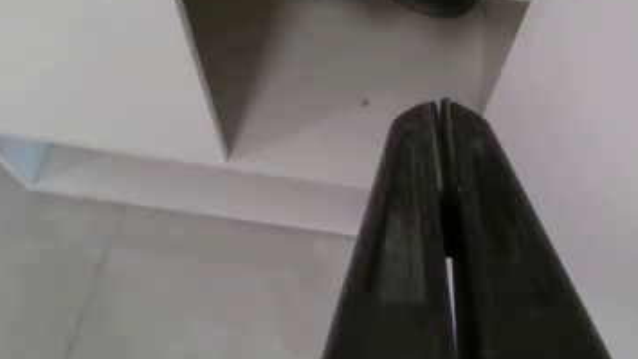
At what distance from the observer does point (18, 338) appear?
78.9cm

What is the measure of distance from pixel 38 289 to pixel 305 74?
1.445 ft

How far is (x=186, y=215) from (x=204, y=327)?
6.13 inches

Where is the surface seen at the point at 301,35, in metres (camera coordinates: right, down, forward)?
(-0.020, -0.187, 0.764)

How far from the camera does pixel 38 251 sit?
2.745 feet

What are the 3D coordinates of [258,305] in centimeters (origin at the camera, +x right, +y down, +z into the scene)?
(-7.5, 16.3, 79.0)

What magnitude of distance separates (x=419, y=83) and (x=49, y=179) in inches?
20.60

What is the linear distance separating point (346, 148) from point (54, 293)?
42.6cm

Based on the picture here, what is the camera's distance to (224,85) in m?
0.737

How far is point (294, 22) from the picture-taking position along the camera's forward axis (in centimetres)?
77.4

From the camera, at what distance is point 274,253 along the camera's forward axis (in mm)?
818

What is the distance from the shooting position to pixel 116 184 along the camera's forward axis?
0.857 m

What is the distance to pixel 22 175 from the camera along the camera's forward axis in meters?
0.828

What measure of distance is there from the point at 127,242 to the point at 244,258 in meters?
0.159

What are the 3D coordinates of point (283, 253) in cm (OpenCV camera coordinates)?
(-4.4, 9.9, 81.7)

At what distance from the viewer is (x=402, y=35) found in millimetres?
760

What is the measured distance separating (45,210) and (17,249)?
2.41 inches

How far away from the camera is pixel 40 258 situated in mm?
833
